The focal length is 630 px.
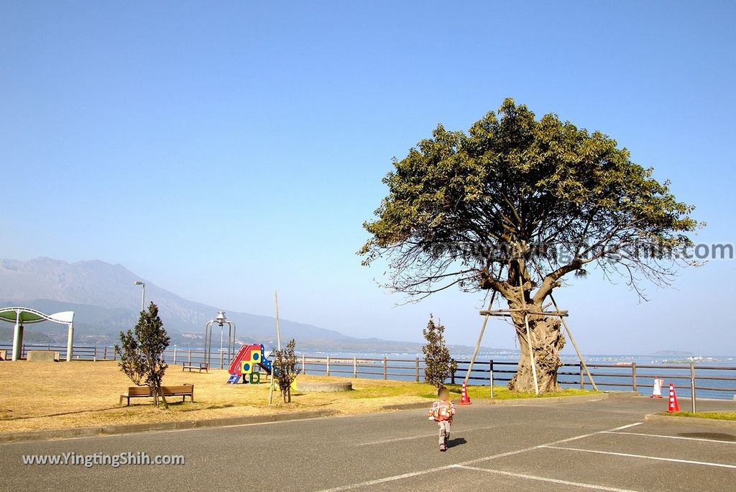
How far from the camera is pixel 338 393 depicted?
24.3m

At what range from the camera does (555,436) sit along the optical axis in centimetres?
1216

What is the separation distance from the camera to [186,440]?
38.4 feet

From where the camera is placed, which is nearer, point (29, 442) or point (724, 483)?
point (724, 483)

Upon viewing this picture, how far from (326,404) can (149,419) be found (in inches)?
242

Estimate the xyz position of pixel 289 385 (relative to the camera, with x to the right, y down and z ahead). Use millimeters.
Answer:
(-2389, 4243, 19016)

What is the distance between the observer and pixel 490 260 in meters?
26.2

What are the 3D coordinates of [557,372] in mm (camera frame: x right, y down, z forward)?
(7958, 5300, 26328)

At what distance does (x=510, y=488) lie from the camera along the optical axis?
7.51 metres

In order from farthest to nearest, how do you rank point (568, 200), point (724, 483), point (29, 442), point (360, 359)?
point (360, 359), point (568, 200), point (29, 442), point (724, 483)

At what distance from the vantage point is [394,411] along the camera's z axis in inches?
727

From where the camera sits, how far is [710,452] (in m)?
10.4

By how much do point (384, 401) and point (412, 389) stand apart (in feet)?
25.1

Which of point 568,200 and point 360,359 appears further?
point 360,359

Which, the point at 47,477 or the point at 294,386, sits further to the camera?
the point at 294,386

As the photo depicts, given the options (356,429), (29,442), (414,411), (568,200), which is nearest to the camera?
(29,442)

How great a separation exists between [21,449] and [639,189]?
834 inches

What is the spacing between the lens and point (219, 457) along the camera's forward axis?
31.8 ft

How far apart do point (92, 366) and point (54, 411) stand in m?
26.6

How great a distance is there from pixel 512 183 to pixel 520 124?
2.29m

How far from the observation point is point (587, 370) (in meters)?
27.0

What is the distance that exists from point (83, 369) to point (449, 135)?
2684 centimetres

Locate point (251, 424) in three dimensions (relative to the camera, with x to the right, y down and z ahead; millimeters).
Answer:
(-2768, 4234, 14852)
